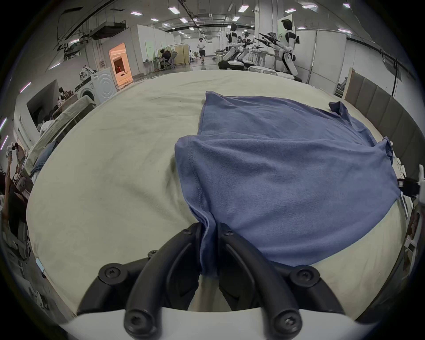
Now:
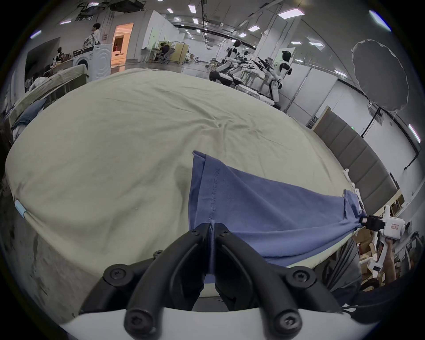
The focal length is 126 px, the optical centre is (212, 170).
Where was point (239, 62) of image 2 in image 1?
[243, 44]
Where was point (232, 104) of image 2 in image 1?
[246, 88]
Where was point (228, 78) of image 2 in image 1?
[239, 63]
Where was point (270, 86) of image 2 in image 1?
[284, 60]
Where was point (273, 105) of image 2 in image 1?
[293, 79]
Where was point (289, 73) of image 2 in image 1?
[297, 41]
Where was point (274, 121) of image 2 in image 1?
[304, 97]
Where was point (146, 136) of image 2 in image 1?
[119, 179]
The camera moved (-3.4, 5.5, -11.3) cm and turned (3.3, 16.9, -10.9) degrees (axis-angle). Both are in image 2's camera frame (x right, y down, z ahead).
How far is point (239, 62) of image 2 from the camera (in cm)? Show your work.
Match in image 1: (243, 44)
Lens distortion: too large to triangulate
Estimated depth: about 267.6 cm
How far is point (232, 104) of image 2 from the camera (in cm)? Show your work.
Match in image 1: (246, 88)
Lens distortion: too large to triangulate
Estimated depth: about 49.3 cm
